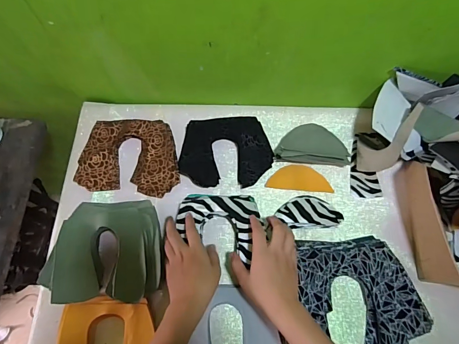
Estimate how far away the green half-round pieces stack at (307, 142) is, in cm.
59.1
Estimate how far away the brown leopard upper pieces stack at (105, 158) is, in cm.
60.2
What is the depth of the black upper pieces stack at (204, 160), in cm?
60.1
